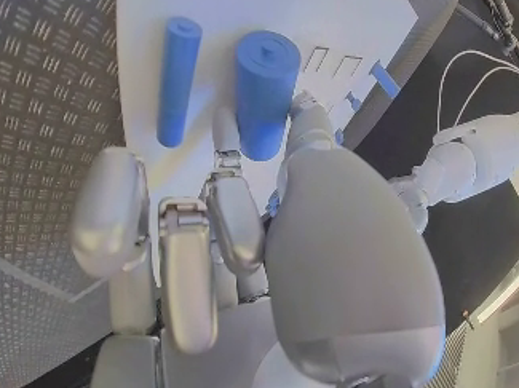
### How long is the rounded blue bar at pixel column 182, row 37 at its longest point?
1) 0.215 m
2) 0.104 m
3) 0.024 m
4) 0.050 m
4

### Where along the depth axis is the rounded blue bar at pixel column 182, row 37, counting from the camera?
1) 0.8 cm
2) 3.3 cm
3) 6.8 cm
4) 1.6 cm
3

